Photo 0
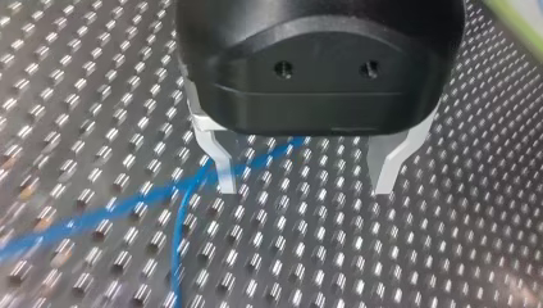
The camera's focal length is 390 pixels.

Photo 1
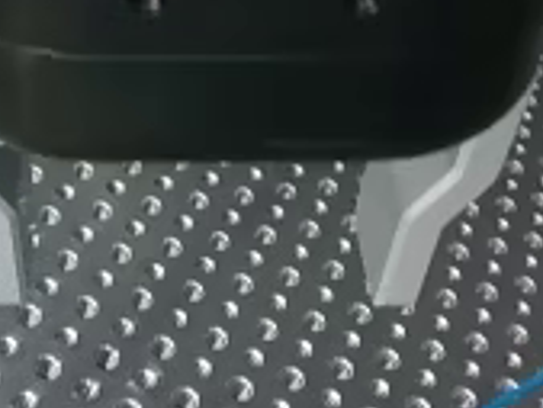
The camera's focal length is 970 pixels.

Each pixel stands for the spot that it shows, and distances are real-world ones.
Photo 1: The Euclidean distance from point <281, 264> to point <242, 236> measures 1.8 cm.
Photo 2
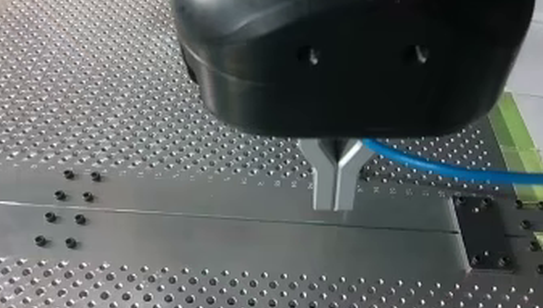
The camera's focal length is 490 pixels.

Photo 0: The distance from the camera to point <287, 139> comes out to 28.4 cm.
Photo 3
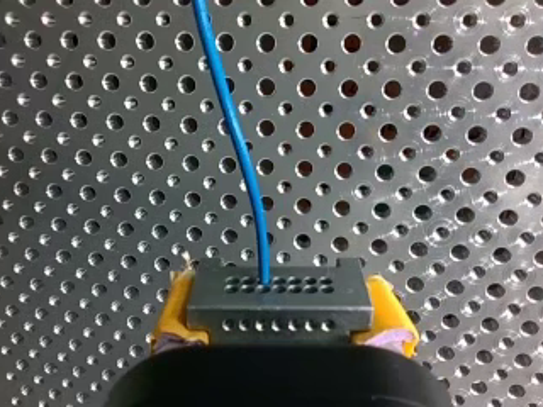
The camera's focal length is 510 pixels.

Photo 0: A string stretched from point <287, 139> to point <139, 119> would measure 10.3 cm.
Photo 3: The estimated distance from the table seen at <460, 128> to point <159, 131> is 15.0 cm.
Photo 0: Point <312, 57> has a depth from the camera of 7.5 cm.
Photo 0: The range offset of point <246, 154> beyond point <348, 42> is 19.3 cm.
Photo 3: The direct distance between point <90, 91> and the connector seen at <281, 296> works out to 19.9 cm.
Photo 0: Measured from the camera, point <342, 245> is 25.8 cm away.
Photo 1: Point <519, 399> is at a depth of 35.7 cm.
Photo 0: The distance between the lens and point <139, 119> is 24.8 cm.
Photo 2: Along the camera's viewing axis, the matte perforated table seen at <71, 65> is 71.1 cm out.
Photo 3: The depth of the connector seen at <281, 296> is 11.1 cm.
